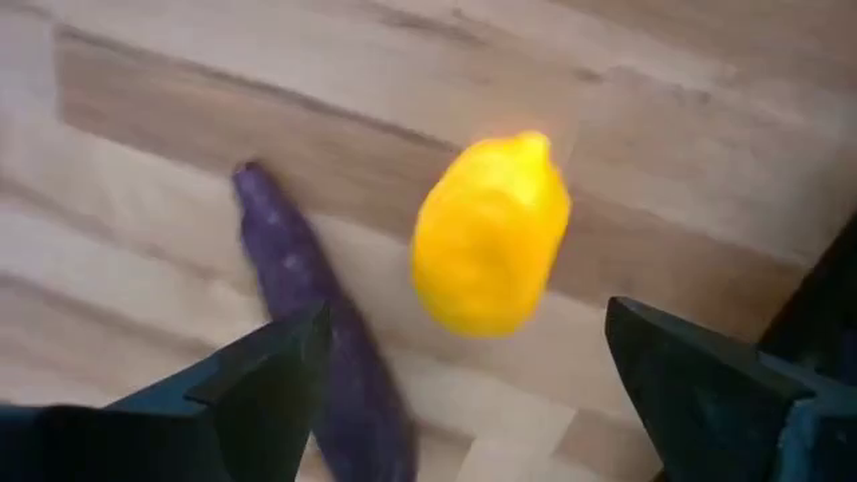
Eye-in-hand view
Am I, at my fingertips, closer than 1 centimeter to the yellow lemon at 488,248?
Answer: no
